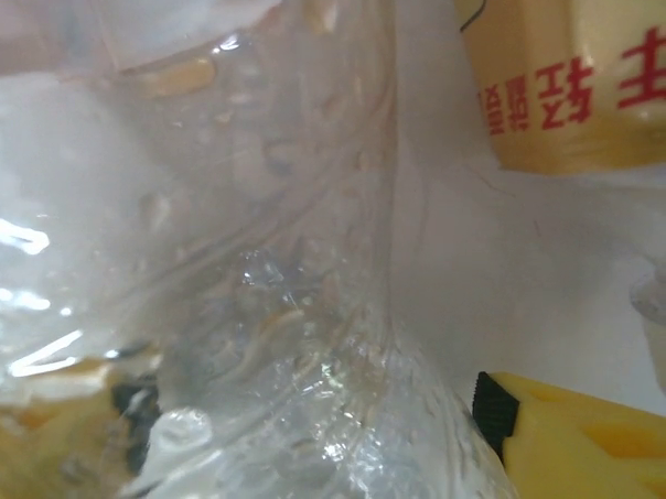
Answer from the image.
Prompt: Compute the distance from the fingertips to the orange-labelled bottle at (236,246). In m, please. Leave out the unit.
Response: 0.036

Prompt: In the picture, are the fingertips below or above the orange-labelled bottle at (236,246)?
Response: below

